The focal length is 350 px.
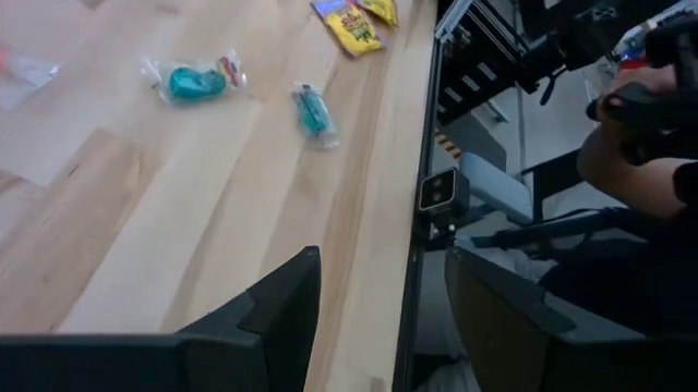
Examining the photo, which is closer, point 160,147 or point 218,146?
point 160,147

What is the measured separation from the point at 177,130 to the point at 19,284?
128 millimetres

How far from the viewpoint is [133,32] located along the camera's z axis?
0.845 ft

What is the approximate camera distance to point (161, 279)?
0.22 meters

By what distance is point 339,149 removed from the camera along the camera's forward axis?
34.6cm

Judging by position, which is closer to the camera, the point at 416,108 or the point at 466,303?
the point at 466,303

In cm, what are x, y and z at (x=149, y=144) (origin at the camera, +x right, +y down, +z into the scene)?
(-13.8, -3.8, 23.9)

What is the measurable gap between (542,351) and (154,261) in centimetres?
22.1

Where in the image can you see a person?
[613,172]

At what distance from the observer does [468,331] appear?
0.291 ft

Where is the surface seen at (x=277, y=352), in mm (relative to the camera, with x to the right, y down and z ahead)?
(-14, 28, 64)

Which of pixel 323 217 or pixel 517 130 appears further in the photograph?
pixel 517 130

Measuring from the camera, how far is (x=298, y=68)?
1.145ft

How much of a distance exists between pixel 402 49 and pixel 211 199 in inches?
13.97

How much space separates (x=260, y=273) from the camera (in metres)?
0.26

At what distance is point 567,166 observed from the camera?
8.354 ft

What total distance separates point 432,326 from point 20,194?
0.34m

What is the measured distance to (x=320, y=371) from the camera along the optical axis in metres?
0.26
